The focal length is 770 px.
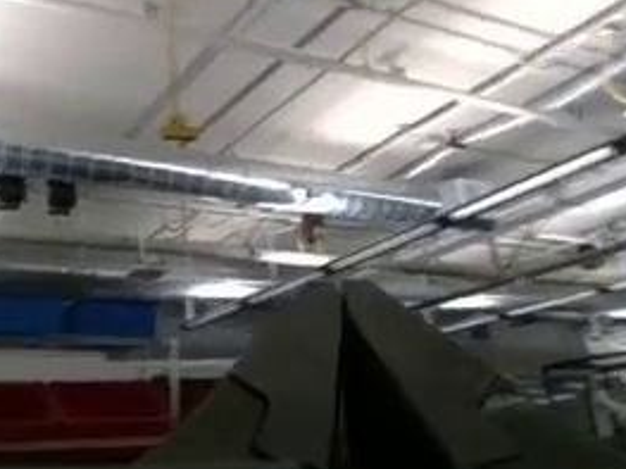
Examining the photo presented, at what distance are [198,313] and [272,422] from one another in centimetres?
533.8

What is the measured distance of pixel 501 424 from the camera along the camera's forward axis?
6.7 cm

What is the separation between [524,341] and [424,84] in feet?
8.103

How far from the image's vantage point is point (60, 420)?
349.6cm

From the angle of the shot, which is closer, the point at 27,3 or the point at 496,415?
the point at 496,415

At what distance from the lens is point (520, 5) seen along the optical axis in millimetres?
3597

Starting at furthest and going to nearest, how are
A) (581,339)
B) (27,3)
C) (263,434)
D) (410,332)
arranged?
(581,339)
(27,3)
(410,332)
(263,434)

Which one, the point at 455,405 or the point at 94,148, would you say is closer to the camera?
the point at 455,405

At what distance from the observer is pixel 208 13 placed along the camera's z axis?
332.1 cm

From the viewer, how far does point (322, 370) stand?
7.9cm

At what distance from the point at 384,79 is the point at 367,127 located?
59.4 centimetres

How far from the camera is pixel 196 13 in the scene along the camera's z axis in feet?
10.853

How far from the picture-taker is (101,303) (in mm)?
3710

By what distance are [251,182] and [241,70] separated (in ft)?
3.069

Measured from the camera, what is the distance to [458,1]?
137.69 inches

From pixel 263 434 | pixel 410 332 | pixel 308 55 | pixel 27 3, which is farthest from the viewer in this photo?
pixel 308 55

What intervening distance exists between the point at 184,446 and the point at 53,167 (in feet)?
13.955

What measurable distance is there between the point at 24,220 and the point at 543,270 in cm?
361.9

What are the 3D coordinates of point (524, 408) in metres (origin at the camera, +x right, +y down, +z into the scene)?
(0.018, 0.015, 0.069)

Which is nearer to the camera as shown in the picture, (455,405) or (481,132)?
(455,405)

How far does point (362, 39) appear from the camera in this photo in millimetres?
3702

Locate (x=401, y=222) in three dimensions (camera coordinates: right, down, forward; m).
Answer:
(0.586, -0.090, 5.337)

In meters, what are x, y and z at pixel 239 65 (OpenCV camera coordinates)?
(-0.372, -0.839, 3.759)
